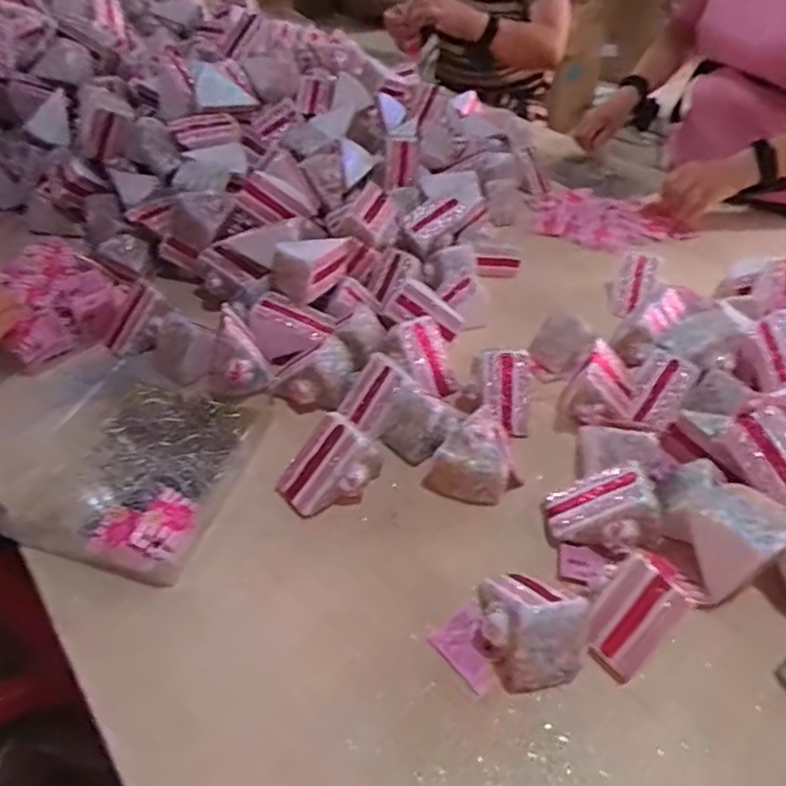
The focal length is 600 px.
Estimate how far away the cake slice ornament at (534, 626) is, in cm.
43.1
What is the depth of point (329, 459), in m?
0.497
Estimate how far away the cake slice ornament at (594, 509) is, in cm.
51.8
